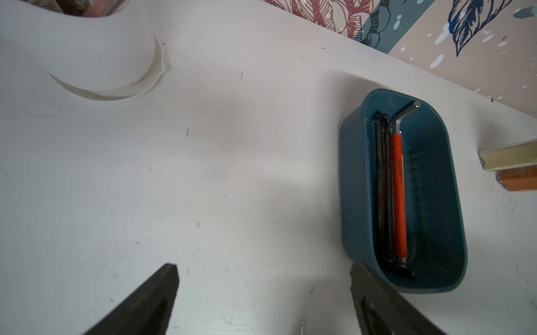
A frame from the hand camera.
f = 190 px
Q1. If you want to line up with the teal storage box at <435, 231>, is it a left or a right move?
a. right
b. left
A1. a

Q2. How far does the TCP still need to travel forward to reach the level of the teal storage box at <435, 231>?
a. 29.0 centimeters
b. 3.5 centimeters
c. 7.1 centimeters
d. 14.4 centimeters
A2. d

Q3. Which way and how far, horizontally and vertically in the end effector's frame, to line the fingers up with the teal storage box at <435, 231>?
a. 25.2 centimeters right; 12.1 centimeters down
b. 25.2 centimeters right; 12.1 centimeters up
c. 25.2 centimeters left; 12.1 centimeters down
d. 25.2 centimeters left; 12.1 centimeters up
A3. a

